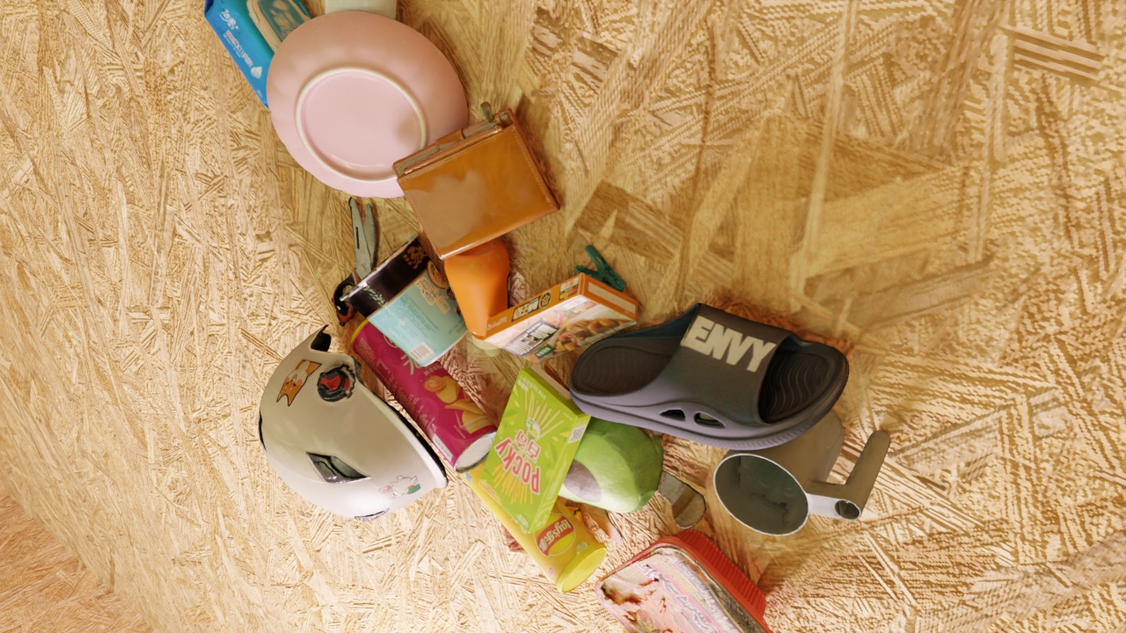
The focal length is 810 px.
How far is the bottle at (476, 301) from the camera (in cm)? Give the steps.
Opposite edges: (463, 252), (499, 347)
Real size parallel to the image plane ≈ 10.8 cm
Size in pixels = √((499 − 463)² + (347 − 252)²) = 102 px
Depth = focal length × real size ÷ size in pixels = 810 × 10.8 ÷ 102 = 85.8 cm
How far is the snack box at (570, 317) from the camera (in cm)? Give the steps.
Opposite edges: (498, 349), (624, 291)
Real size parallel to the image plane ≈ 13.7 cm
Size in pixels = √((624 − 498)² + (349 − 291)²) = 139 px
Depth = focal length × real size ÷ size in pixels = 810 × 13.7 ÷ 139 = 79.8 cm
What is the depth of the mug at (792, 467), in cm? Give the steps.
Opposite edges: (720, 502), (889, 436)
Real size parallel to the image plane ≈ 15.5 cm
Size in pixels = √((889 − 720)² + (502 − 436)²) = 181 px
Depth = focal length × real size ÷ size in pixels = 810 × 15.5 ÷ 181 = 69.4 cm
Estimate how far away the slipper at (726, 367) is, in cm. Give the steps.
Opposite edges: (587, 348), (832, 408)
Real size parallel to the image plane ≈ 21.8 cm
Size in pixels = √((832 − 587)² + (408 − 348)²) = 252 px
Depth = focal length × real size ÷ size in pixels = 810 × 21.8 ÷ 252 = 70.1 cm
